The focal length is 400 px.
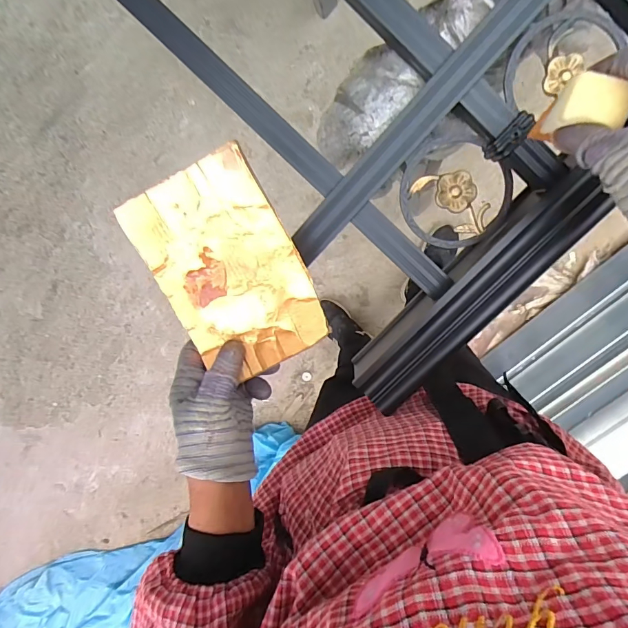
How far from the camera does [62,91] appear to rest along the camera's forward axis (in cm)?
98.6

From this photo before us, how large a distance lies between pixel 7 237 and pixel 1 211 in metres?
0.07

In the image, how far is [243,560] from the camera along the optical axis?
0.30 m

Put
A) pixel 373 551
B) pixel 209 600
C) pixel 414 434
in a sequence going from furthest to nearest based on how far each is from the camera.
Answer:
pixel 414 434, pixel 209 600, pixel 373 551

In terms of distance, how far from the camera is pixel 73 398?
43.85 inches

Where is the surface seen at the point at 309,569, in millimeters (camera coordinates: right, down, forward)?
(-3, 149, 235)

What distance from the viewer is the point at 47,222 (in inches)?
40.70

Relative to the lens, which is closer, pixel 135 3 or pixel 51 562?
pixel 135 3

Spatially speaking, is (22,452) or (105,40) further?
(22,452)

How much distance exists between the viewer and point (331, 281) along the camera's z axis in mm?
1071

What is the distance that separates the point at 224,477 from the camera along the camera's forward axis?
28.6 cm

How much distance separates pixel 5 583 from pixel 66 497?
1.217ft

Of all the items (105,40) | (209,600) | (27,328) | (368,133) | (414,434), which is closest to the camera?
(209,600)

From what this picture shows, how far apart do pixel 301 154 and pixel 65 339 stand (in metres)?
1.02

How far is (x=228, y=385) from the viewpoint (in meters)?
0.30

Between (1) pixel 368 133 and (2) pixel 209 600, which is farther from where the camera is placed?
(1) pixel 368 133

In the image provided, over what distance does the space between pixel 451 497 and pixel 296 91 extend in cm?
100.2

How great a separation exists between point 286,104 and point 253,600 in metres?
1.02

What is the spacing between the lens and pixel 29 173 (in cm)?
102.0

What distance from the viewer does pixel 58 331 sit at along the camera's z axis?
3.556ft

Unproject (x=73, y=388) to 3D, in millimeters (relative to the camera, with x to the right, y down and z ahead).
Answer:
(-672, 209, 1120)

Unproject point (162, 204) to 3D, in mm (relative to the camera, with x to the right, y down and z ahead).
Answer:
(-118, -85, 312)

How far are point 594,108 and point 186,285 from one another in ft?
1.00
